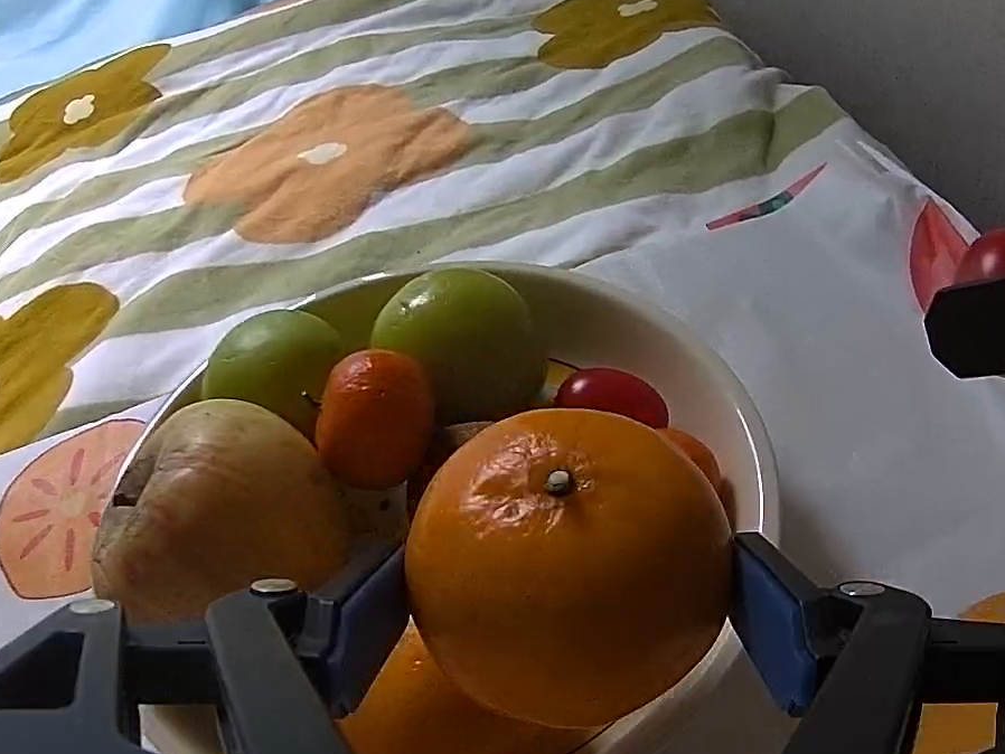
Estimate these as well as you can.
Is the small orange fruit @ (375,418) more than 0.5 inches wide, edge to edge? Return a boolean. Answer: true
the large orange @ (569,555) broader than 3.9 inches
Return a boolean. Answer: false
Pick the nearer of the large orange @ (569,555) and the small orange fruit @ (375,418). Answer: the large orange
